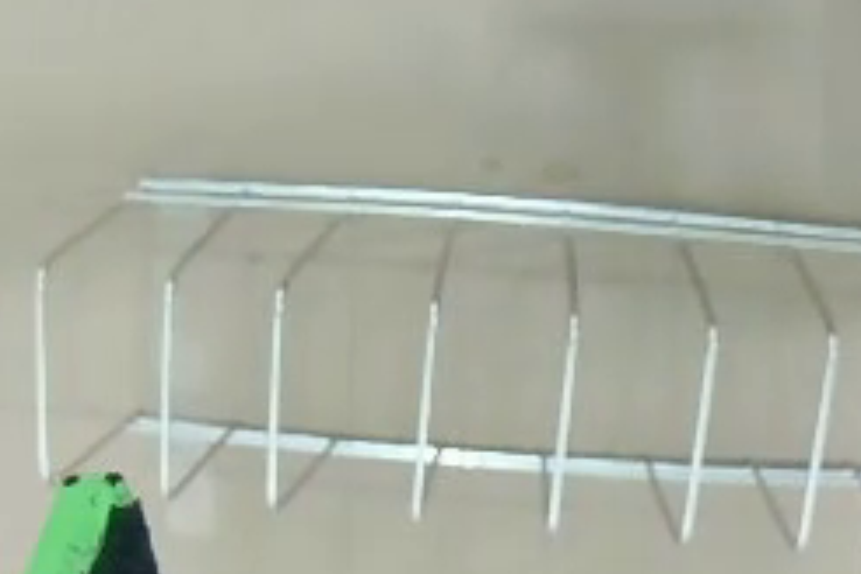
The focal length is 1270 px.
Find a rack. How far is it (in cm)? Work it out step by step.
Location: (299, 334)
Opposite edges: (541, 522), (569, 201)
Size in pixels = √((569 − 541)² + (522 − 201)²) = 322 px
Physical size ≈ 11.5 cm
Distance = focal length × physical size / size in pixels = 1270 × 11.5 / 322 = 45.4 cm
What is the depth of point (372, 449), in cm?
43.7
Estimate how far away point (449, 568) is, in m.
0.445
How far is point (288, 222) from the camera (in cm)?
43.0
